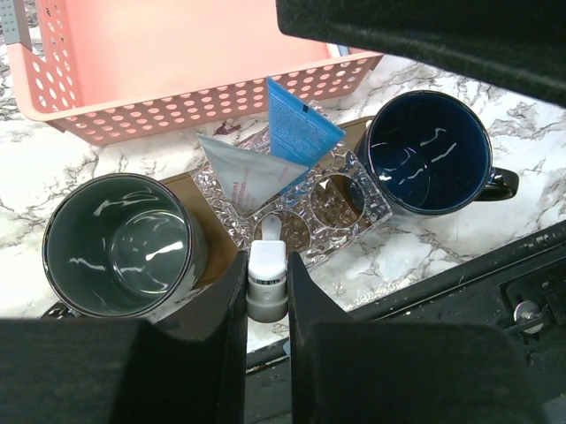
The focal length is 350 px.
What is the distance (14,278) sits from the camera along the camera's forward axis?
31.1 centimetres

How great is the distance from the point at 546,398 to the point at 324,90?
36.3 cm

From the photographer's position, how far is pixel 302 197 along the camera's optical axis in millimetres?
232

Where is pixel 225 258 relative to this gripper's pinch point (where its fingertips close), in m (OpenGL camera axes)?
(-0.046, -0.018, -0.152)

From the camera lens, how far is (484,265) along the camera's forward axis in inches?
13.62

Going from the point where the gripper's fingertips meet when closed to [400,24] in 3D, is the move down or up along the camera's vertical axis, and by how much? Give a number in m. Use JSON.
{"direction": "up", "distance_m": 0.053}

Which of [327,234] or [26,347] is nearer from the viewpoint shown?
[26,347]

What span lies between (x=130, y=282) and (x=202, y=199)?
0.091 metres

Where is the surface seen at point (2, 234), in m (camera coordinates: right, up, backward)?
(-0.261, -0.017, -0.315)

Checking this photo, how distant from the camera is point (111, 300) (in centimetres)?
23.1

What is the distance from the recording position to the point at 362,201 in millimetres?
239

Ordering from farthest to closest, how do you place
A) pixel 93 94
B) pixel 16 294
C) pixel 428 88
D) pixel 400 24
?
pixel 428 88 > pixel 93 94 > pixel 16 294 > pixel 400 24

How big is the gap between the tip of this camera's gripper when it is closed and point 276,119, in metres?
0.080

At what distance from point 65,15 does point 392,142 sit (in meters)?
0.343

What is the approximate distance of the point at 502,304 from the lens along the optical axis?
34.1 centimetres

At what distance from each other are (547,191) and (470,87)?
13.6cm

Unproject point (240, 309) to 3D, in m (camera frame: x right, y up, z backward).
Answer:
(-0.013, -0.026, -0.096)

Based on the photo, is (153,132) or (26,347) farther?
(153,132)

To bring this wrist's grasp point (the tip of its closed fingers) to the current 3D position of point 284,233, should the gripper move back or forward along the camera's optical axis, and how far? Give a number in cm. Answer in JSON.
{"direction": "forward", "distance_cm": 8.6}

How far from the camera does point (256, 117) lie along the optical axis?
1.143 feet

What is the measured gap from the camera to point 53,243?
0.691 feet

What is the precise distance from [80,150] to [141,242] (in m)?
0.121

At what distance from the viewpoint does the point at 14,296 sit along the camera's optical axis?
309 mm

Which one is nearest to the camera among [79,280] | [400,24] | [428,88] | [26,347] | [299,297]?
[26,347]

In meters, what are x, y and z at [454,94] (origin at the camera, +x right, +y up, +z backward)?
(0.180, 0.130, -0.368)

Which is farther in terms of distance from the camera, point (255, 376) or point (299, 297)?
point (255, 376)

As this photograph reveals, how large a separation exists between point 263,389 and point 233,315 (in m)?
0.266
